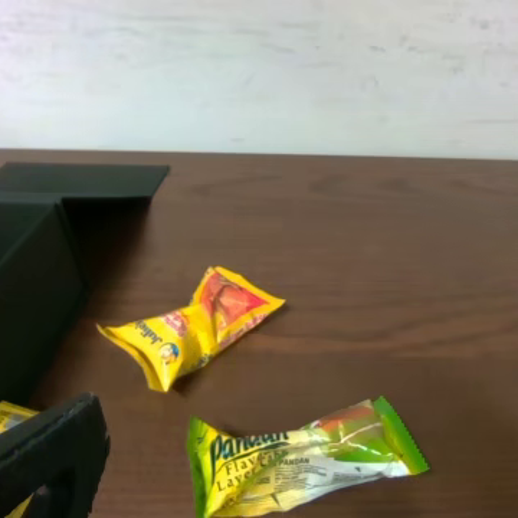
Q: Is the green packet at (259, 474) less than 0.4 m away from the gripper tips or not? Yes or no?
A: yes
